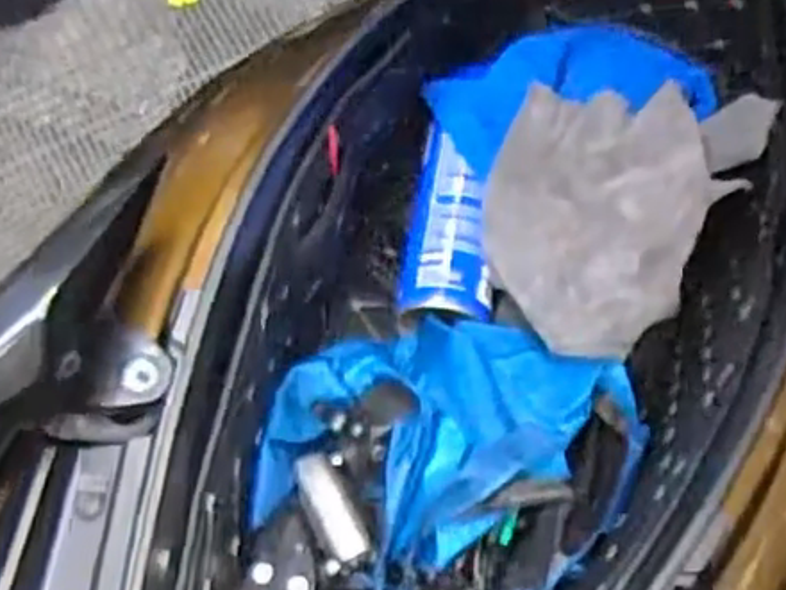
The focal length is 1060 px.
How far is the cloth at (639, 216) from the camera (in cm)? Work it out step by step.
Opposite edges: (497, 153), (762, 153)
Physical span: about 17.6 cm
Apparent span = 762 - 497 = 265 px
Distance = focal length * physical span / apparent span = 1060 * 17.6 / 265 = 70.4 cm
